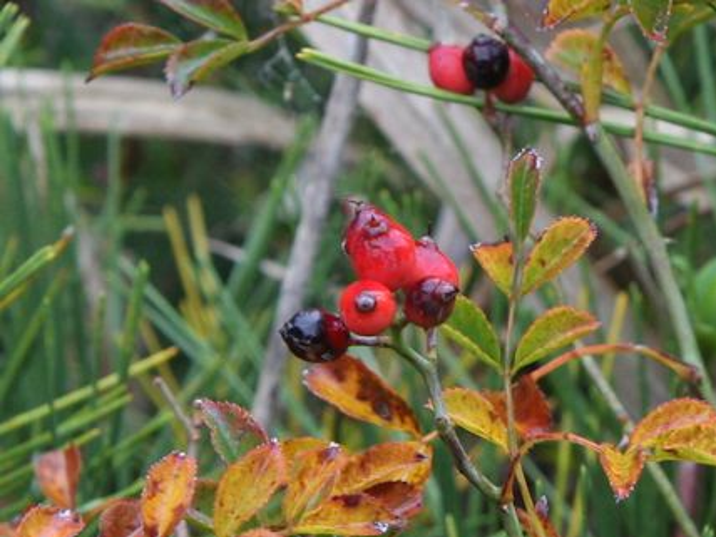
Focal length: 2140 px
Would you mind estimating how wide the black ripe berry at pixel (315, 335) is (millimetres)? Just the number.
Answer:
7
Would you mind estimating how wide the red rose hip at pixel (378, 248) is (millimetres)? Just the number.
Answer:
9
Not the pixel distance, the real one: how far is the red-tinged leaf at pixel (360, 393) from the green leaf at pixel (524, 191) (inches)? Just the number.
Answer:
1.8
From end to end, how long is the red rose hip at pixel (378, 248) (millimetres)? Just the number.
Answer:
13
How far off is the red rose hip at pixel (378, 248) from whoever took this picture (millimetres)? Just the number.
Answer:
308
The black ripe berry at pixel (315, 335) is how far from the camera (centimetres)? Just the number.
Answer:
30.9
